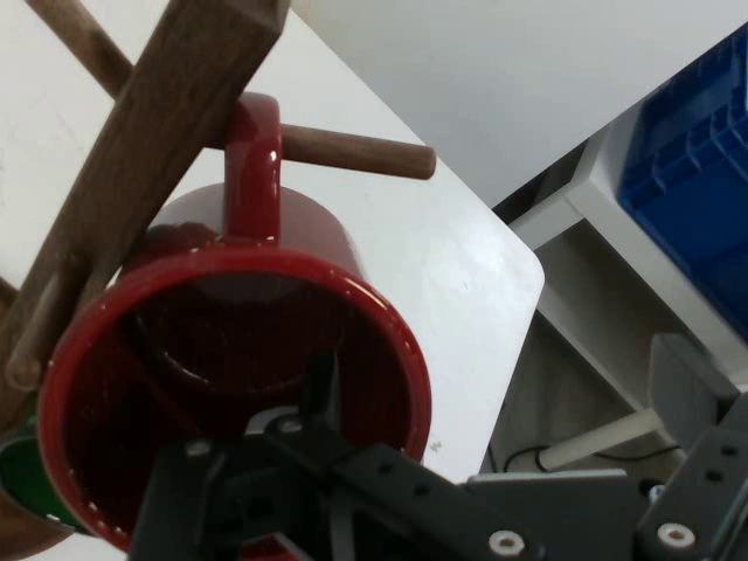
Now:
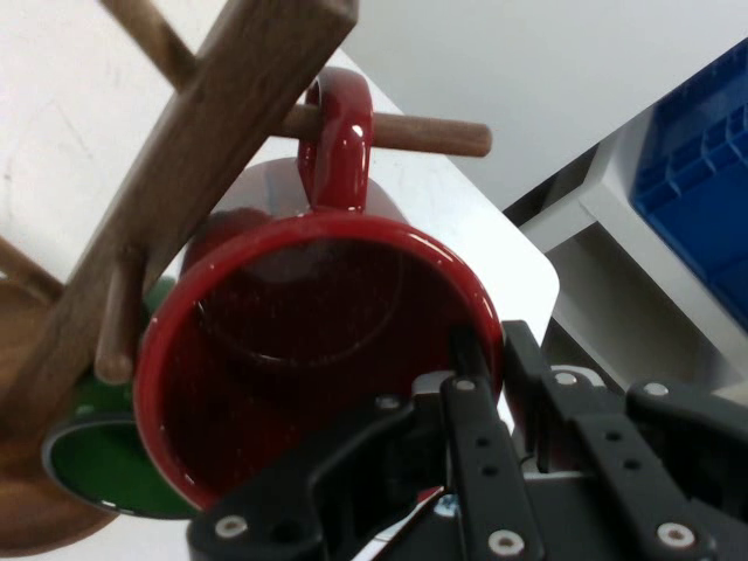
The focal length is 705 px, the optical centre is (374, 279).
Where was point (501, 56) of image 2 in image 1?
[489, 55]
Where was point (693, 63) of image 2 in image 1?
[678, 61]
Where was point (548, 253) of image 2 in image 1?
[538, 250]
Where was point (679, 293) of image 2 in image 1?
[666, 289]
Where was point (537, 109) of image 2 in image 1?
[524, 107]
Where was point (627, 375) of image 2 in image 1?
[615, 373]
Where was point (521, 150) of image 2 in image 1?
[510, 147]
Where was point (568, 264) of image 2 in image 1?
[557, 261]
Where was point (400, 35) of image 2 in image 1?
[389, 34]
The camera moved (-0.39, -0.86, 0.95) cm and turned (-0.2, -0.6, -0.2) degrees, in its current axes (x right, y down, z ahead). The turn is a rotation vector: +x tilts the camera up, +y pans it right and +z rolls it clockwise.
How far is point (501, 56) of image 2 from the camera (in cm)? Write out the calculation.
Match in image 1: (489, 55)
Lens distortion: small
Without the rotation = (489, 55) rotated by (0.2, 0.6, 0.2) degrees = (498, 52)
Parallax in y = 52 − 56 = -4 px, too small to triangulate
Depth ≈ 101.7 cm
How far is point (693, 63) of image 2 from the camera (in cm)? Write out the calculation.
Match in image 1: (678, 61)
Lens distortion: small
Without the rotation = (678, 61) rotated by (0.2, 0.6, 0.2) degrees = (688, 58)
Parallax in x = 688 − 693 = -5 px, too small to triangulate
Depth ≈ 95.5 cm
